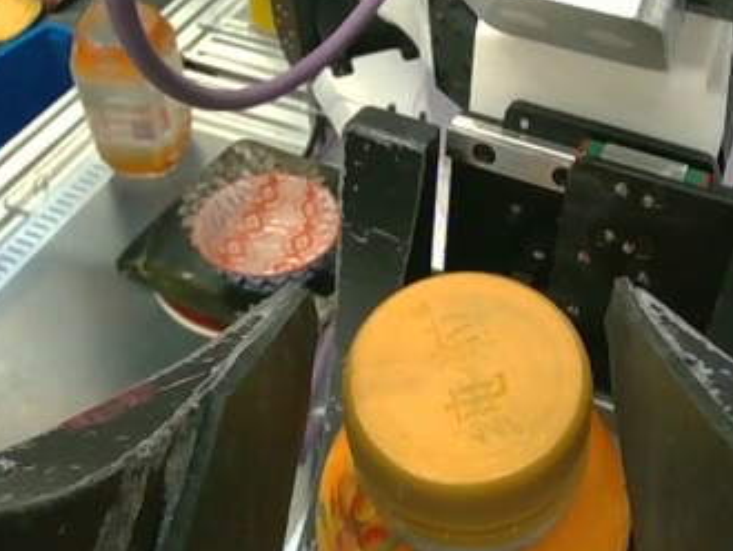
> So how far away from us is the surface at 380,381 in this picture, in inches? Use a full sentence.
The surface at 380,381 appears at a camera distance of 5.4 inches.
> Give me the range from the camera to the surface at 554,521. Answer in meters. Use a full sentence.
The surface at 554,521 sits 0.141 meters from the camera.
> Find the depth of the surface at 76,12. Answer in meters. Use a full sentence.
In this image, the depth of the surface at 76,12 is roughly 2.527 meters.
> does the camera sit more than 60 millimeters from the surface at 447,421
yep
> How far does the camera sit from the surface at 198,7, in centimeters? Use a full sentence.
The surface at 198,7 appears at a camera distance of 108.6 centimeters.
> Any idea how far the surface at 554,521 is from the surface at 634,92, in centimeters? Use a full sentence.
The surface at 554,521 and the surface at 634,92 are 9.4 centimeters apart.
